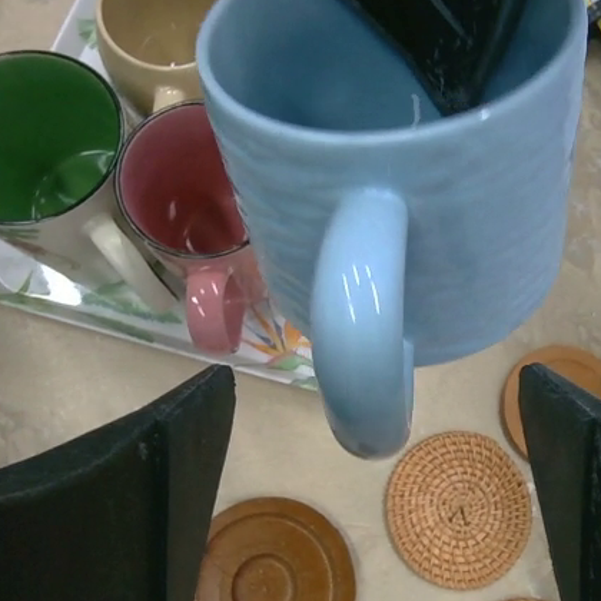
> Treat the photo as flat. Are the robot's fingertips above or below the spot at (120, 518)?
above
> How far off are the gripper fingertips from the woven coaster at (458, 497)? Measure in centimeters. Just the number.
25.0
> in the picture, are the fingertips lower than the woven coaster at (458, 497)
no
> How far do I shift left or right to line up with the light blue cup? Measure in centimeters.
right: 0.7
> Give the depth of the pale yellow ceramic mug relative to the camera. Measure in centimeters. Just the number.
36.5
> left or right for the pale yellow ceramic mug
left
